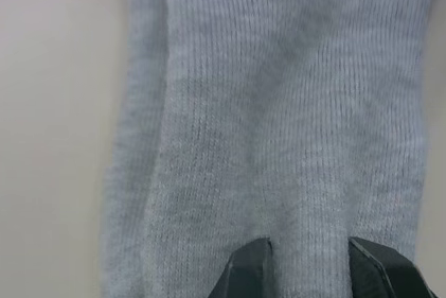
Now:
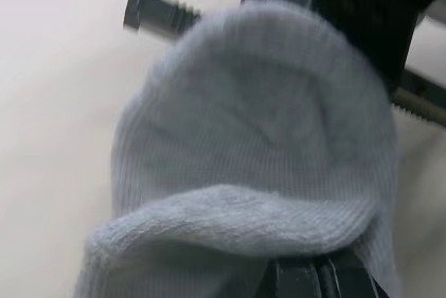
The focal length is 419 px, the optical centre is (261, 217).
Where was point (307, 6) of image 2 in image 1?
out of view
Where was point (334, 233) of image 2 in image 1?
moved
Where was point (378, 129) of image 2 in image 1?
moved
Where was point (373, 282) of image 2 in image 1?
on the gripper
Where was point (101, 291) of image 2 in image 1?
moved
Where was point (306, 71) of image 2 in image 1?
out of view
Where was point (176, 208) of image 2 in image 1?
moved
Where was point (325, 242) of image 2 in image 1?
moved
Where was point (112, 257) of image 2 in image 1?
moved
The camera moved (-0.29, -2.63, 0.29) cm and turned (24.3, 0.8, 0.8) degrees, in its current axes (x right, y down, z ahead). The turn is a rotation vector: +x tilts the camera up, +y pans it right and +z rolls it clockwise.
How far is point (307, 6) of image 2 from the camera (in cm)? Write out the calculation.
In image 1: out of view, so can't triangulate
Estimated depth ≈ 9.6 cm
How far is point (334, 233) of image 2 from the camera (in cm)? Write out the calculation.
In image 1: it moved, so can't triangulate
Estimated depth ≈ 8.1 cm
